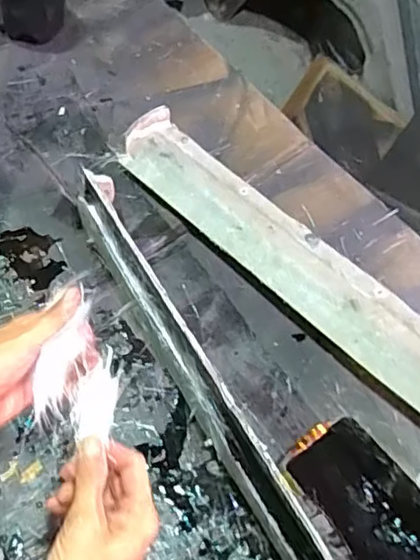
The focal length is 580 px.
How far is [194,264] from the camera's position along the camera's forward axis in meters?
0.77

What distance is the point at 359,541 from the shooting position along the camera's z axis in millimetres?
623

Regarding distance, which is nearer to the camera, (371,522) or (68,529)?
(68,529)

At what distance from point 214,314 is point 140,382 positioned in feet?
0.42

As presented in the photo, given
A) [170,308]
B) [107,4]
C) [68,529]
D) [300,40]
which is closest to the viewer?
[68,529]

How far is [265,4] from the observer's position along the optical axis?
1974 mm

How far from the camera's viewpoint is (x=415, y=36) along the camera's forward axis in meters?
1.56

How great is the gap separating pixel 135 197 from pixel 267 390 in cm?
30.5

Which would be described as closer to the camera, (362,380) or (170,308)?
(170,308)

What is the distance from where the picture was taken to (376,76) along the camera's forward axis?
157.5cm

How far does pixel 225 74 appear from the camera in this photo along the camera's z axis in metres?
0.92

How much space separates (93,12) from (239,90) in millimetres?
283

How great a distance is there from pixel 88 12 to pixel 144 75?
0.16 metres

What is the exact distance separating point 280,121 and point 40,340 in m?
0.59

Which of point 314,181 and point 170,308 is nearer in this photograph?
point 170,308

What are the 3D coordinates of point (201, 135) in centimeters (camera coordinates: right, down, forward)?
(-1.3, -21.6, 86.1)

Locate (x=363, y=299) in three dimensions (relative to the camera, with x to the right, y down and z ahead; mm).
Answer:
(183, 21, 731)

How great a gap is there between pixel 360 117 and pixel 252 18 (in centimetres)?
71.5

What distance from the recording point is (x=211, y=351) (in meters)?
0.72

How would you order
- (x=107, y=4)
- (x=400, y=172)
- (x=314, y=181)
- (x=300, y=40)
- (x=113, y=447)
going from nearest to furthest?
(x=113, y=447) < (x=314, y=181) < (x=107, y=4) < (x=400, y=172) < (x=300, y=40)

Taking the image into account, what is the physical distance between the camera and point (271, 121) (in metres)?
0.90

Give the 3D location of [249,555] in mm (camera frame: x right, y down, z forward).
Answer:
(37, 276, 623)

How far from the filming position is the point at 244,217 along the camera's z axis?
0.76 meters
